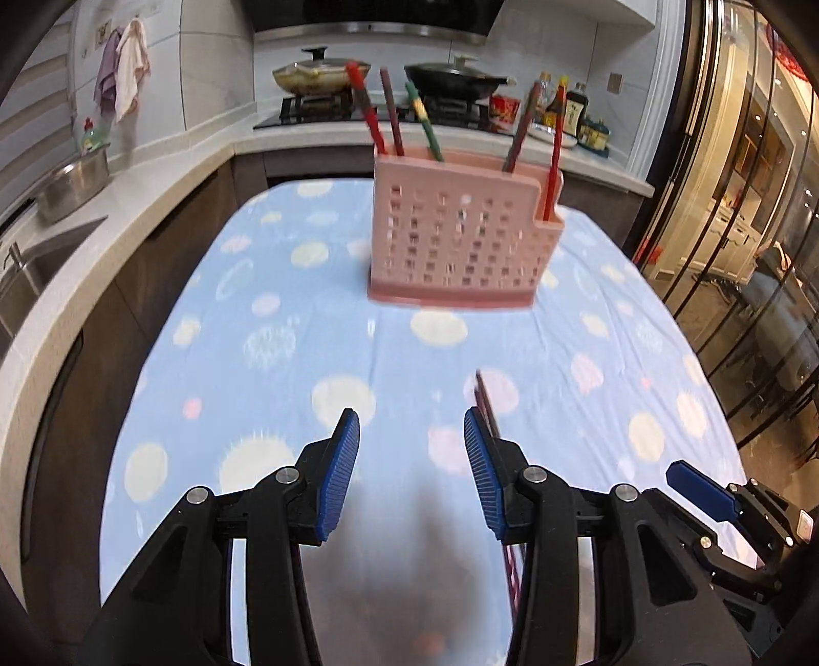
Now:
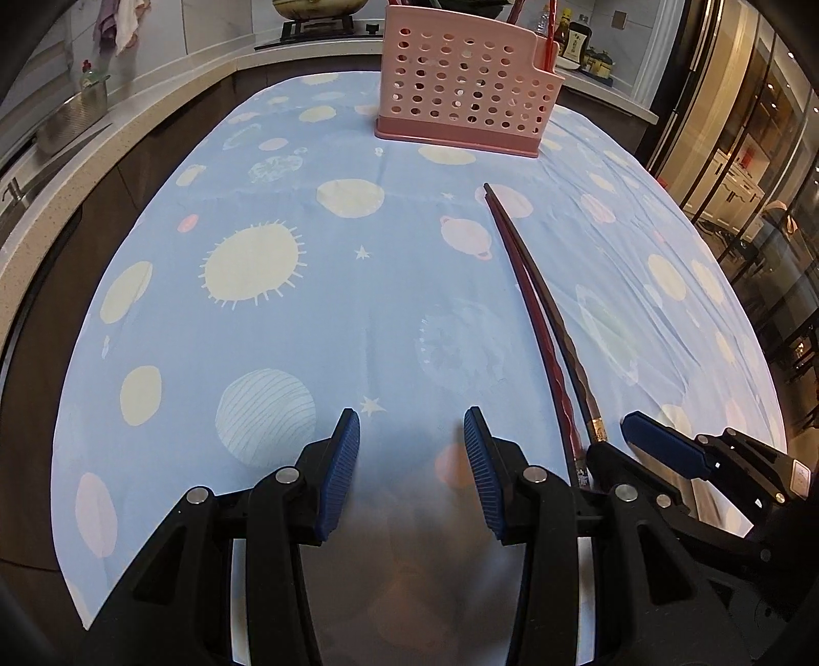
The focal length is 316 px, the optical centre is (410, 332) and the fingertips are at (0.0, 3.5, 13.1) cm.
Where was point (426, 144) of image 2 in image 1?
[418, 311]
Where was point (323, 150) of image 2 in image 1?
[316, 322]
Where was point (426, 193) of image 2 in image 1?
[415, 395]
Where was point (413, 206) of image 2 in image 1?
[402, 417]
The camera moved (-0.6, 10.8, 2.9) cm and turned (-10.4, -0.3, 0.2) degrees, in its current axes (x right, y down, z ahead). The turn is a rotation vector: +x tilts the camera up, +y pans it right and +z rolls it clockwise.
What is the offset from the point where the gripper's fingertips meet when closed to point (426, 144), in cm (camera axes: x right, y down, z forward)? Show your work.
Match in image 1: (418, 311)
Lens distortion: too large to triangulate
Estimated depth: about 27.2 cm
Right of the camera: about 1.6 cm
Down from the camera: about -18.5 cm
From the fingertips = (right, down, depth) - fingertips = (1.6, -18.5, 27.2) - (0.0, 3.5, 13.1) = (1.6, -22.0, 14.1) cm
Between the fingers? no
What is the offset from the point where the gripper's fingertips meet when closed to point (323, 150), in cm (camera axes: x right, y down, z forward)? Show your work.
Match in image 1: (316, 322)
Lens distortion: too large to triangulate
Estimated depth: about 24.9 cm
Right of the camera: about -8.0 cm
Down from the camera: about -16.8 cm
From the fingertips = (right, down, depth) - fingertips = (-8.0, -16.8, 24.9) - (0.0, 3.5, 13.1) = (-8.0, -20.3, 11.8) cm
Between the fingers? no
